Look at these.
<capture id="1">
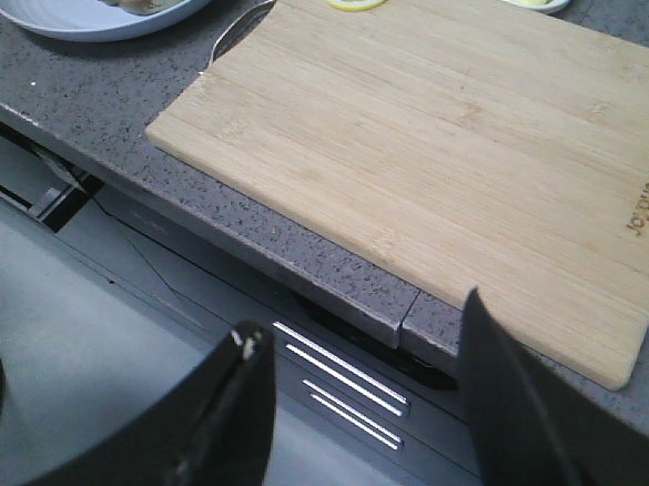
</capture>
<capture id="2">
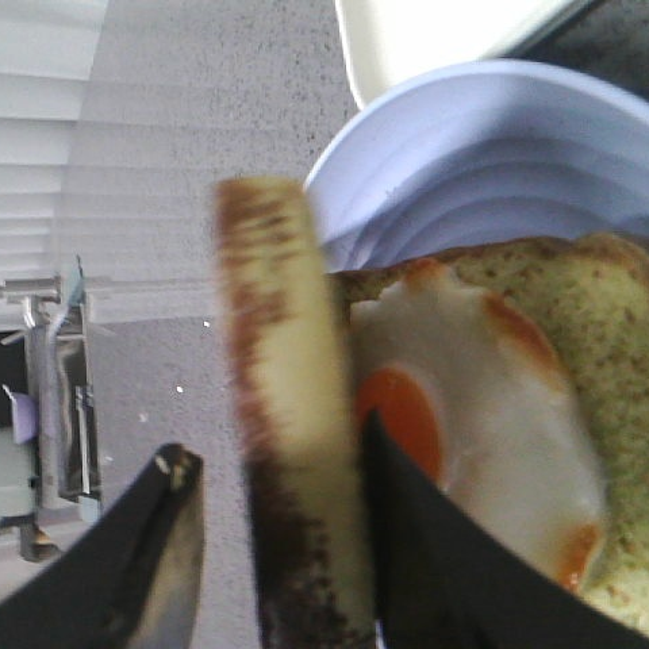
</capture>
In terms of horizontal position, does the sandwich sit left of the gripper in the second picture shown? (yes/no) no
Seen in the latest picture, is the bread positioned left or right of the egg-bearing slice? right
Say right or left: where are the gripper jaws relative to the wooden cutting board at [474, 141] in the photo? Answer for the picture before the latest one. left
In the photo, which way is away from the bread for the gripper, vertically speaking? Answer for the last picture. down
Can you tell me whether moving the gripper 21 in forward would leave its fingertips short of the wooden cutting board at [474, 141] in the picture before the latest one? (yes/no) no
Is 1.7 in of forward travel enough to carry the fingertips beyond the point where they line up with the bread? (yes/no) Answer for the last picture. yes
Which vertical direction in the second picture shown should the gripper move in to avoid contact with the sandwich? down
